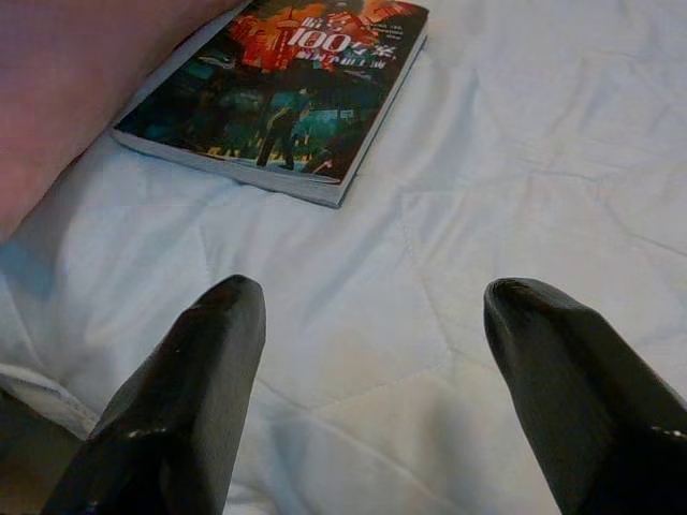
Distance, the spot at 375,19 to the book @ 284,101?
The distance is about 11.3 cm.
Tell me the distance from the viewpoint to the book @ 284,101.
Its depth is about 27.1 cm.
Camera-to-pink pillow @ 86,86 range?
I'd estimate 23.5 cm.
